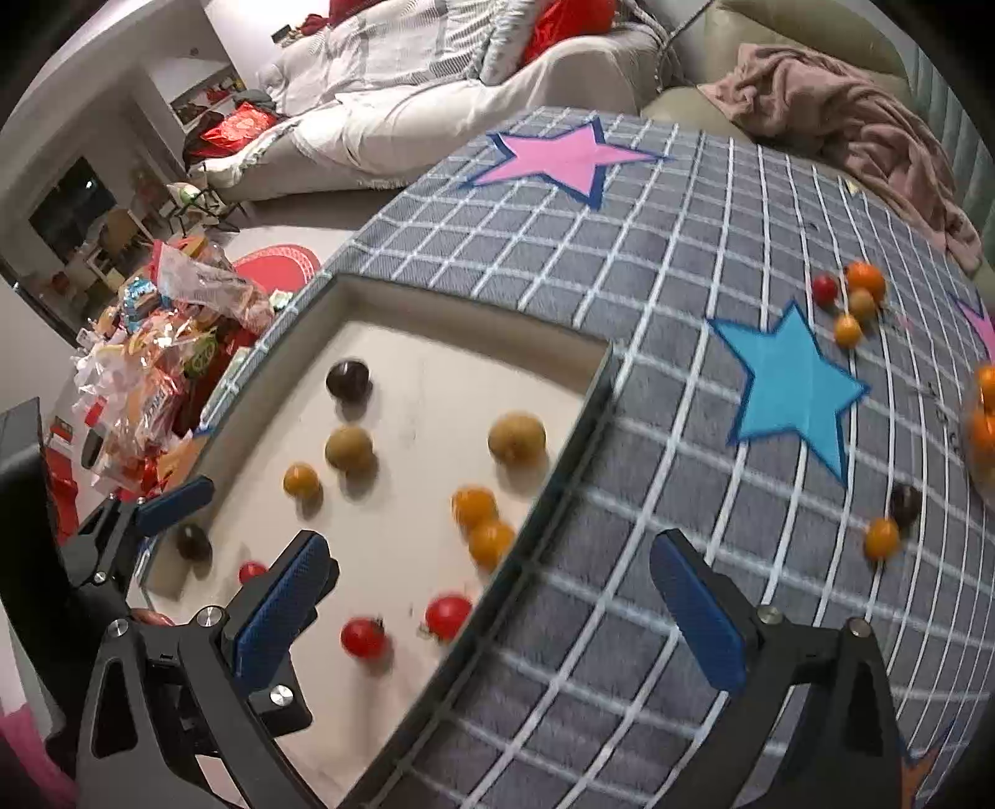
<question>From the camera's view, is it untrue that the orange fruit at (474, 504) is not to the right of the blue star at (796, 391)?</question>
<answer>no</answer>
<question>For someone facing the camera, would it be right to tell them the orange fruit at (474, 504) is on their left compared to the blue star?</question>
<answer>no</answer>
<question>If this photo were turned upside down, which would then appear lower in it: the dark fruit at (347, 380) or the orange fruit at (474, 504)?</question>
<answer>the dark fruit</answer>
<question>Scanning the photo from its right edge to its left, does the centre come before or after the dark fruit at (347, 380)?</question>
<answer>before</answer>
<question>Which side should I shove the dark fruit at (347, 380) from, right or left, so it slides out of the frame across the more distant side edge?</question>
<answer>left</answer>
